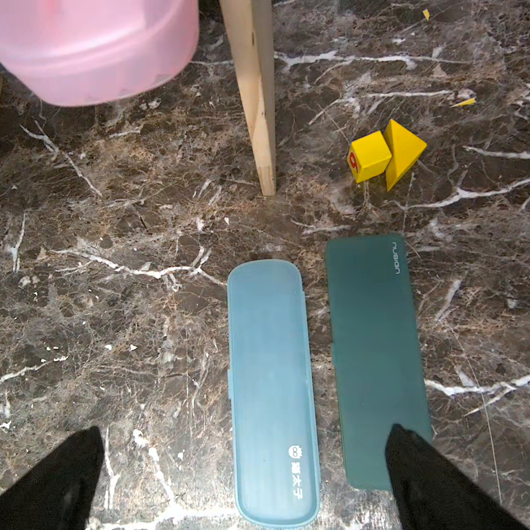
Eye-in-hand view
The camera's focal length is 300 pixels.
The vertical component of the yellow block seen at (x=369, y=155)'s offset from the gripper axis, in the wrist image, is 2.1 in up.
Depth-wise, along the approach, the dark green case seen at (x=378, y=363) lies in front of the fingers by 5.3 in.
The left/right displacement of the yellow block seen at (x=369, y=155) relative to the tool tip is 4.8 in right.
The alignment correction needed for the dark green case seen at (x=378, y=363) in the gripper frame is 4.6 in right and 3.6 in down.
